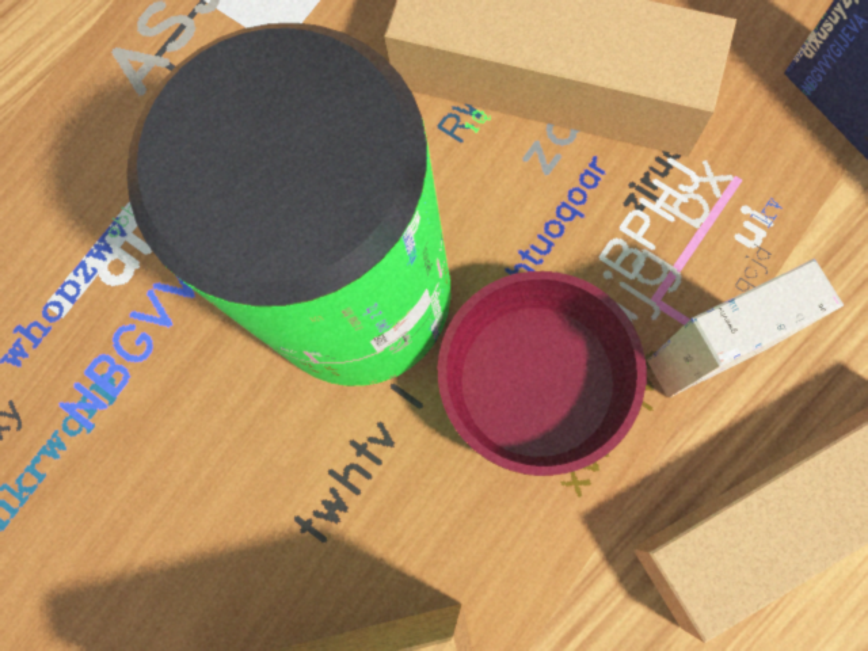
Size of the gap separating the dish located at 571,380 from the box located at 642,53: 6.3 cm
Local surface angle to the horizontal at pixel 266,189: 0 degrees
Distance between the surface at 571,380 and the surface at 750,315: 7.1 cm
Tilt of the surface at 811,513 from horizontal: 0 degrees
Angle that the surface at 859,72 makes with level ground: 90 degrees
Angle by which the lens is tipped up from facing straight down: 13 degrees
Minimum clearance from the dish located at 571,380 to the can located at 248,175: 0.5 cm
